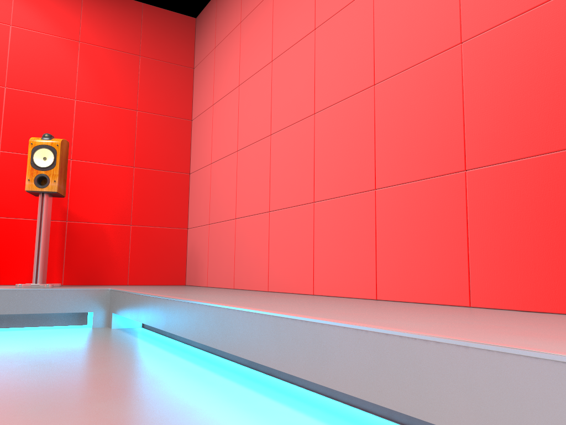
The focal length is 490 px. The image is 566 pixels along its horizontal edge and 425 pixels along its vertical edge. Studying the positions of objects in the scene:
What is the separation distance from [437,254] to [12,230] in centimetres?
317

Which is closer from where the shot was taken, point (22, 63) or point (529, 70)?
point (529, 70)

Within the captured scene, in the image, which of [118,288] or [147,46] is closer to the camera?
[118,288]

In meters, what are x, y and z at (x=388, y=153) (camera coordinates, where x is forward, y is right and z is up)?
(2.19, 0.47, 0.26)

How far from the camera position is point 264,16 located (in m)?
3.38

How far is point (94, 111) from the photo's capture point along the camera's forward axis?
407 centimetres

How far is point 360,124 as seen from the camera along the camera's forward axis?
7.82 ft

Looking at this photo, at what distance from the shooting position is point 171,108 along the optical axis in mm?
4419

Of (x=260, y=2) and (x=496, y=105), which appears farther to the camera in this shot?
(x=260, y=2)

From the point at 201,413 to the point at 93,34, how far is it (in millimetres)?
3770

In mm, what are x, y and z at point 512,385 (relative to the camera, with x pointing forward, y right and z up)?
(743, 348, -263)

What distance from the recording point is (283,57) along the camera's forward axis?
3096mm

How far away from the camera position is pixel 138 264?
4.13 metres

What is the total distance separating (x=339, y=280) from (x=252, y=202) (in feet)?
3.57

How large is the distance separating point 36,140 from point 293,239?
193 centimetres

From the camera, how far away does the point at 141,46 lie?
171 inches

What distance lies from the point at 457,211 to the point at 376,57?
0.89 meters

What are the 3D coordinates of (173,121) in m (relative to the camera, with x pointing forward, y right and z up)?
(4.42, -0.99, 0.82)

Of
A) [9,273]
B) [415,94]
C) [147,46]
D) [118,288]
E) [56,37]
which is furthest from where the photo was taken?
[147,46]

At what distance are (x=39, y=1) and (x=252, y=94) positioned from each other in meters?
2.00

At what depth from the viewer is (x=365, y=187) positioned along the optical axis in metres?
2.32

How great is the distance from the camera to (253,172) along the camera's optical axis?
3342mm

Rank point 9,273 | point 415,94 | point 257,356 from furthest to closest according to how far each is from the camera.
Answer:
point 9,273, point 415,94, point 257,356
